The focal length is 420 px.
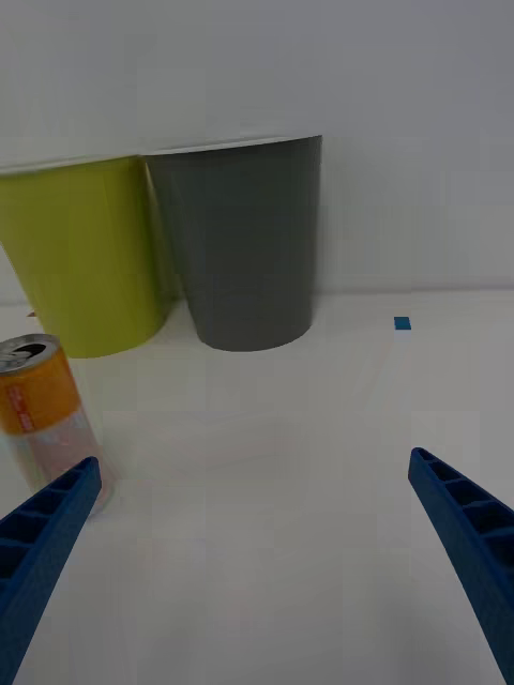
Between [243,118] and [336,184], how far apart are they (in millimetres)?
150

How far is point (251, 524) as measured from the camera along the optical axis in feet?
0.958

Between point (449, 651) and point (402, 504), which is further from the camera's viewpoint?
point (402, 504)

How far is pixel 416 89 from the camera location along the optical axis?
500 mm

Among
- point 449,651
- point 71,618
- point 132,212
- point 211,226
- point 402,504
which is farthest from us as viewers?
point 132,212

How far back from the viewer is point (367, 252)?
0.608 meters

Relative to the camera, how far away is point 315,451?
35.0 cm

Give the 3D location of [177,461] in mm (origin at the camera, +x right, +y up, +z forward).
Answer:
(-64, -98, 356)

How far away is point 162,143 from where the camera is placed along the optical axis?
573 mm

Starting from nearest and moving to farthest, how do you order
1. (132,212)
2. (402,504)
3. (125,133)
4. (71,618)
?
(71,618) < (402,504) < (132,212) < (125,133)

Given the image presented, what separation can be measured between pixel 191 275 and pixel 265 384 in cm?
15.1

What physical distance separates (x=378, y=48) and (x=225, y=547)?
549 millimetres

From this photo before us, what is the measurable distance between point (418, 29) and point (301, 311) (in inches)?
13.58

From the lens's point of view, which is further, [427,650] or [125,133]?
[125,133]

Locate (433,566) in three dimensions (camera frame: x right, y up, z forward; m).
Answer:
(0.109, -0.134, 0.252)

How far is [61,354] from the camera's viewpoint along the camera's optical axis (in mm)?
268

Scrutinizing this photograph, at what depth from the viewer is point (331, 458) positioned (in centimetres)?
34.1

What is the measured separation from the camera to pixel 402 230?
0.587 m

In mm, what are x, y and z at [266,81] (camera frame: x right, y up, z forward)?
(17, 328, 518)

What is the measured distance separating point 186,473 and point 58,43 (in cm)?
55.5

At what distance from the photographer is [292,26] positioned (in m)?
0.486

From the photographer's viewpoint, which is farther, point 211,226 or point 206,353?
point 206,353

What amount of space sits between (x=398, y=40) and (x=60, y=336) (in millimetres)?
535
